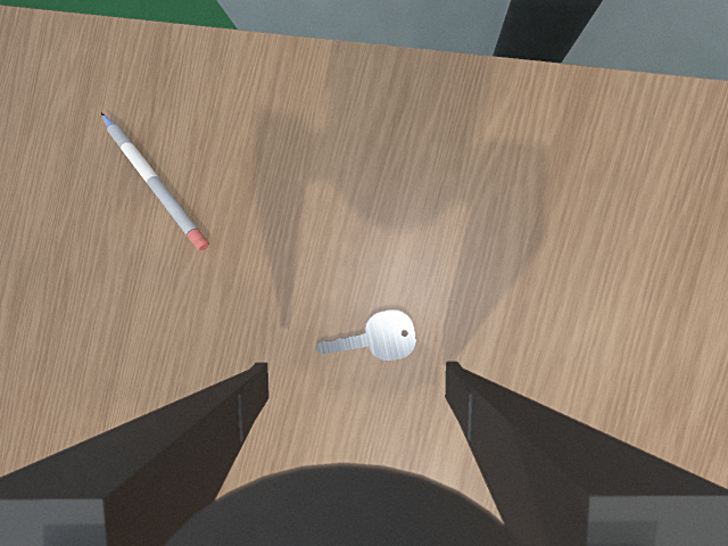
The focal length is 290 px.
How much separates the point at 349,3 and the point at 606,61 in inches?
19.16

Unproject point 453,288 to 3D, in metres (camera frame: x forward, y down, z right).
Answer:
(0.156, 0.008, 0.048)

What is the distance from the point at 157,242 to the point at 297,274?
102mm

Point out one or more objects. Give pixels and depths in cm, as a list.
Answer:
- pen (156, 185): 18.4 cm
- key (379, 337): 16.0 cm

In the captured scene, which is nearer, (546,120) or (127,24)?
(546,120)

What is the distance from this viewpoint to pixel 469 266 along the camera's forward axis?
0.155 meters

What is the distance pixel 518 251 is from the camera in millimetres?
151

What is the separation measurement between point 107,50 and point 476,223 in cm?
27.8

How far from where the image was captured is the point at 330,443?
0.168 meters

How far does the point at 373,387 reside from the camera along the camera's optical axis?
16.4 cm

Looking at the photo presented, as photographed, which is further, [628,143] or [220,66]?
[220,66]

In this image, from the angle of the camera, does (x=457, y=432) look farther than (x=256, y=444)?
No

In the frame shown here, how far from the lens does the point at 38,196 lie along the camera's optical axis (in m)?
0.212

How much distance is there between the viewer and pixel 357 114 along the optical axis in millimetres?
168

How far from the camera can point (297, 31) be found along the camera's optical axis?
0.645 metres

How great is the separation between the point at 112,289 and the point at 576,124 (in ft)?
0.981

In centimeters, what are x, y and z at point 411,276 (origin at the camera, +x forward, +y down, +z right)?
(16.1, 0.2, 2.6)

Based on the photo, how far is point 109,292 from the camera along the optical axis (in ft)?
0.652
